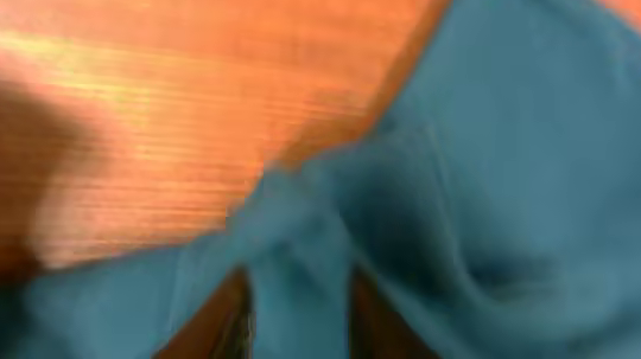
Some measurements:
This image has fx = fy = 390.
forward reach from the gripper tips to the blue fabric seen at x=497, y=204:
8 centimeters
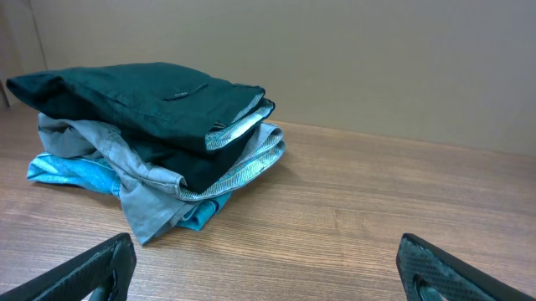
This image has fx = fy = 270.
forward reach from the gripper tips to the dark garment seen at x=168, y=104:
23 centimeters
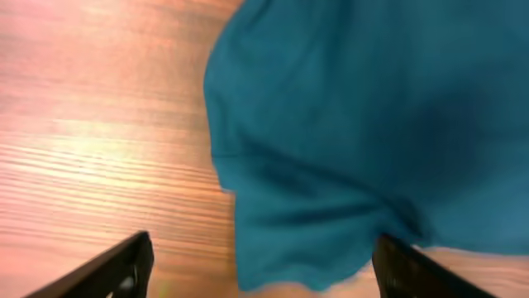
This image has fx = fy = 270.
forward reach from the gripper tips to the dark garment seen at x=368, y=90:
14 centimeters
